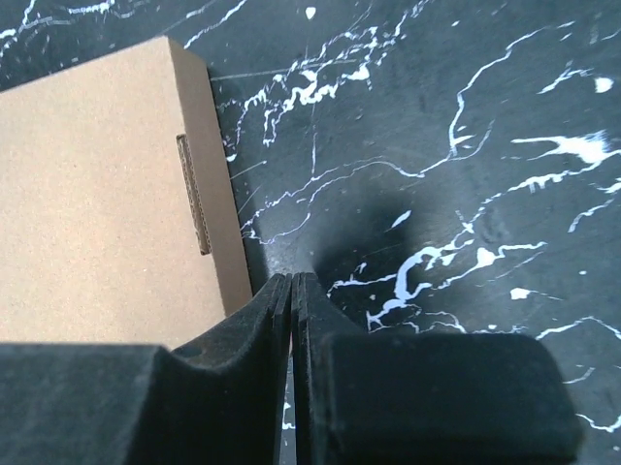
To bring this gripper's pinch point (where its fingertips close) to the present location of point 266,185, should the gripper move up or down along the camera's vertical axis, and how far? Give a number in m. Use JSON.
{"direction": "up", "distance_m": 0.041}

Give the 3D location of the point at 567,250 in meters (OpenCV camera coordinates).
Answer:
(0.107, 0.006, 0.158)

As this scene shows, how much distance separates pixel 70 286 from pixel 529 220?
0.664ft

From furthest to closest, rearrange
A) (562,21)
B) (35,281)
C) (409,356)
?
(35,281)
(562,21)
(409,356)

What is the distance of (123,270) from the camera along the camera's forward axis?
16.3 centimetres

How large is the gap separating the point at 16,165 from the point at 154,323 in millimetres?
97

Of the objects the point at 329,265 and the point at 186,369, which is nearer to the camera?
the point at 186,369

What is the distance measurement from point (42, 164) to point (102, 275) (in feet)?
0.187

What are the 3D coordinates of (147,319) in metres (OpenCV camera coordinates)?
(-0.070, 0.036, 0.162)

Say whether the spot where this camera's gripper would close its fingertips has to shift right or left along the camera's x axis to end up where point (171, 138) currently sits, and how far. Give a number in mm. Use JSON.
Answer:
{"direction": "left", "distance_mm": 49}

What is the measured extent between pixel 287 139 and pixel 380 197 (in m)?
0.051

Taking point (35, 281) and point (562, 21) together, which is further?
point (35, 281)

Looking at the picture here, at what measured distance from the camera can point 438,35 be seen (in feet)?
0.532

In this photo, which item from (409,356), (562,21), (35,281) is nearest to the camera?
(409,356)

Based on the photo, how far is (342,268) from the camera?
0.178m

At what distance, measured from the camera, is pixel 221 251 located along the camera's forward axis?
164mm

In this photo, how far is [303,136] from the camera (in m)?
0.177

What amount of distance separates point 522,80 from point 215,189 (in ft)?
0.452

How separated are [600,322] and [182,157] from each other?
18.5cm

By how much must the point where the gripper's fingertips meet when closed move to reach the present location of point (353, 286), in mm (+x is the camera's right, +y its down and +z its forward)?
(28, 6, 28)

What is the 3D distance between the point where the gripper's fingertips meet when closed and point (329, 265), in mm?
34

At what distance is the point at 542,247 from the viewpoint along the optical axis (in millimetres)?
160

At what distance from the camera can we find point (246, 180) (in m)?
0.184

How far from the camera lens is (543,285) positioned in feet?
0.527

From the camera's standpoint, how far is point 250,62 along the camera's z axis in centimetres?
17.9

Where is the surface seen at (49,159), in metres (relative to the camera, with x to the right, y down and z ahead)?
(-0.115, -0.034, 0.167)
